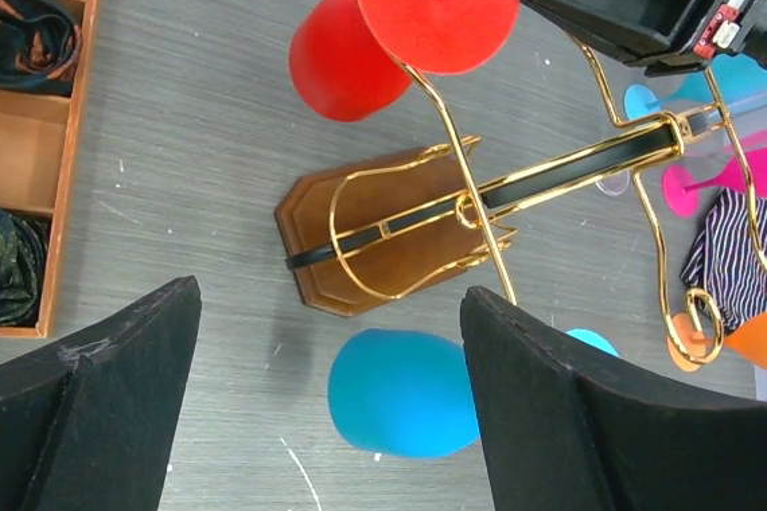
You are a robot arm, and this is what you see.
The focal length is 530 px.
**How far past the fingertips, in the pointing direction, is the rack at pixel (377, 223)? Roughly is fine.**
232mm forward.

**Given the gripper's current pointing direction, how far ahead of the fingertips is the wooden tray at pixel (74, 176)? Roughly is fine.**
215mm forward.

**Please say if the wooden tray at pixel (74, 176) is on the left or right of the tool.**
left

